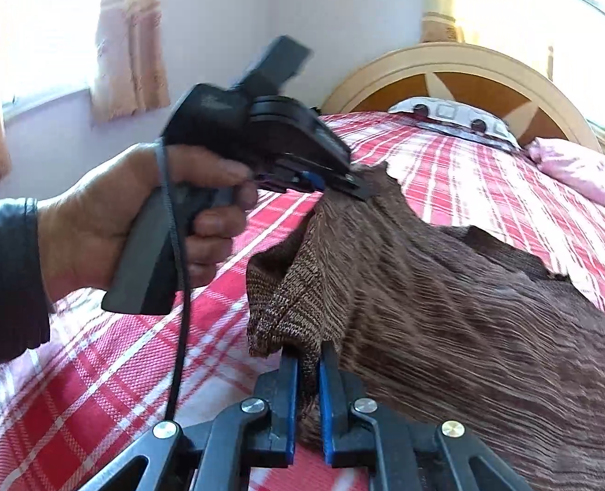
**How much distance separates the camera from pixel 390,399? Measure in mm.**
Around 134 millimetres

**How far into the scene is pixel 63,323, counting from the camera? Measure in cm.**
Around 17.6 centimetres

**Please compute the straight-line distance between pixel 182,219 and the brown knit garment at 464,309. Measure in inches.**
Around 7.7 inches

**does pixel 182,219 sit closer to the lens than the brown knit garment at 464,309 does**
Yes

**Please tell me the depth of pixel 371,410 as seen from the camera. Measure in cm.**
Around 6.7 centimetres

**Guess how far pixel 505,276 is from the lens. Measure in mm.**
Around 214 millimetres

